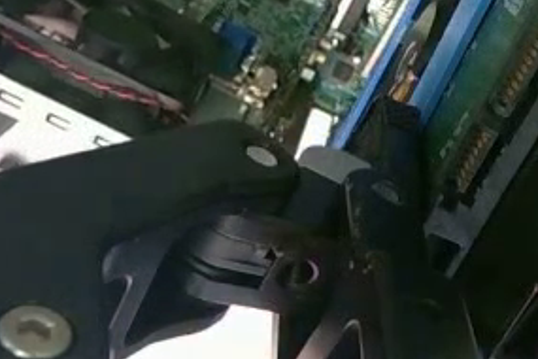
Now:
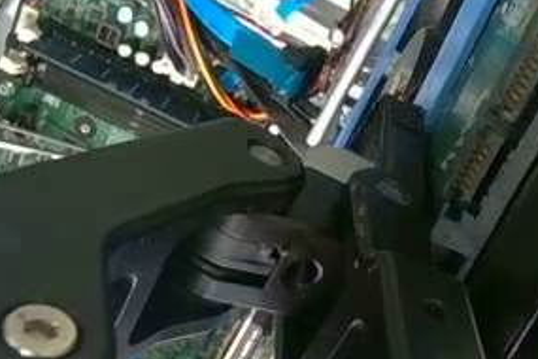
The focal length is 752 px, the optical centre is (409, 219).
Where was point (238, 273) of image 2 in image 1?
on the gripper
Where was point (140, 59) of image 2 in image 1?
out of view
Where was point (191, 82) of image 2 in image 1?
out of view
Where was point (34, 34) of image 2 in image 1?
out of view
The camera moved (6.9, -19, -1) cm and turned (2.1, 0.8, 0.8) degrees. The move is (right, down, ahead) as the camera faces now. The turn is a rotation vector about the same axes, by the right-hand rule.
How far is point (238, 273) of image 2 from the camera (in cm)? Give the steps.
In image 1: it moves with the camera, so can't triangulate
Depth by eye: about 10.8 cm
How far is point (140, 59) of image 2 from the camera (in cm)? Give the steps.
In image 1: out of view, so can't triangulate
Depth by eye: about 36.8 cm
